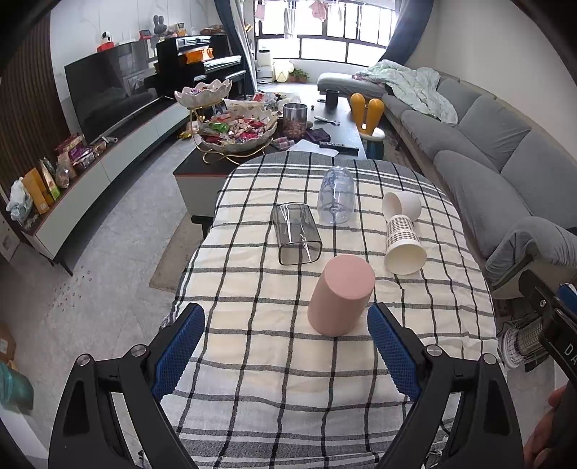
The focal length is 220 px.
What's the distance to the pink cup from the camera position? 217 millimeters
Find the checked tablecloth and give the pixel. x=271, y=360
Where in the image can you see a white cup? x=401, y=205
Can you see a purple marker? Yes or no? No
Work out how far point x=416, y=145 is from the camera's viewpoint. 1265 millimeters
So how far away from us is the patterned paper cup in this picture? 309 millimeters
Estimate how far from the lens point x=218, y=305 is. 317 millimeters
